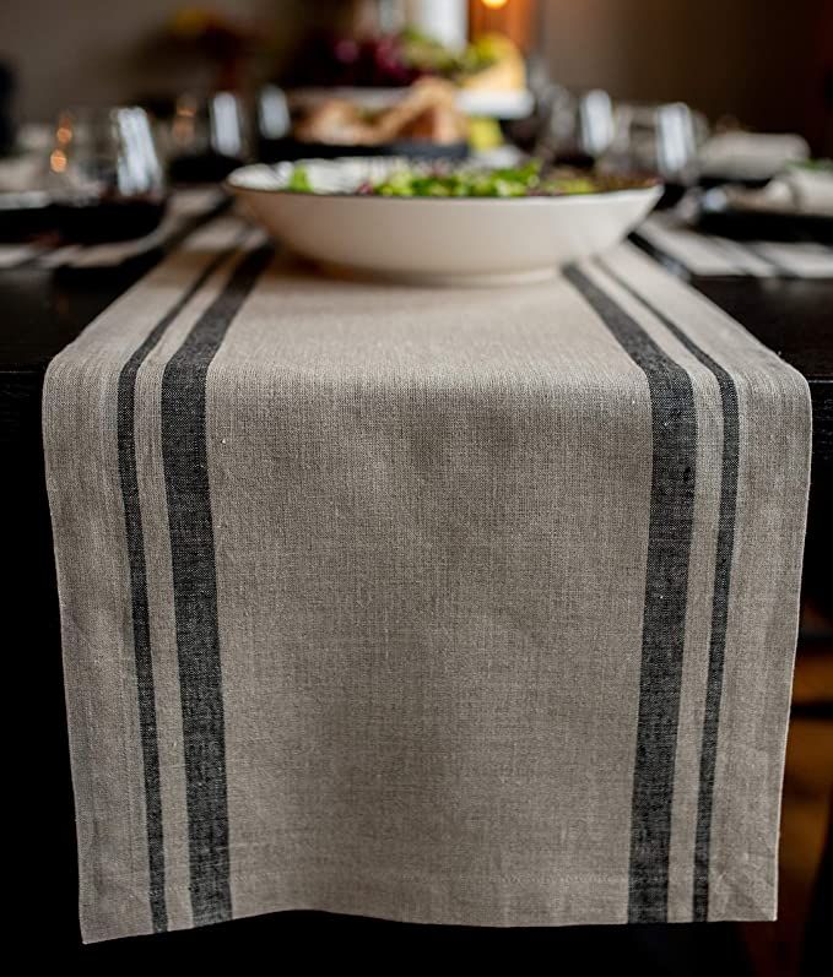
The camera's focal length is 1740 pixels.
The distance from the serving platter seen at column 434, row 224 to the drinking glass seen at column 106, row 174 is 0.37 m.
The distance from point column 726, row 451 to point column 572, row 206 is 0.29 m.
The distance from point column 349, row 682 to point column 420, row 271 is 0.35 m.
From the viewpoint of this photo, the drinking glass seen at column 106, row 174 is 1.49 m away.
The picture puts point column 572, row 206 at a depth of 1.26 m.
